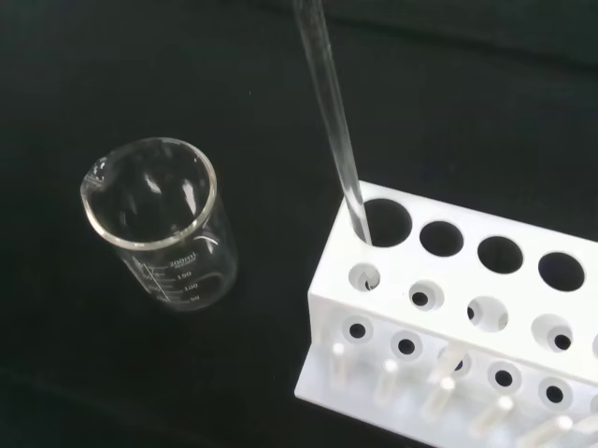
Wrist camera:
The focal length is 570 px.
Prompt: Give the 3D distance separating the white test tube rack @ (467,327) and pixel (511,87).
Response: 25.5 centimeters.

Prompt: Tell me the distance from the camera to the white test tube rack @ (467,327).
Response: 26.1 centimeters.

Prompt: Could you estimate how far pixel (215,156) is from the camera?
Response: 42.4 centimeters.

Prompt: What's the distance to pixel (331,140) from the camera position?
Response: 22.2 centimeters.

Prompt: closer to camera: pixel (166,292) or pixel (511,87)?
Response: Pixel (166,292).

Prompt: Please tell me the depth of pixel (285,146) as seen from the camera.
Response: 42.6 centimeters.

Prompt: Which has the lower depth value, pixel (52,433) or pixel (298,205)?
Response: Pixel (52,433).

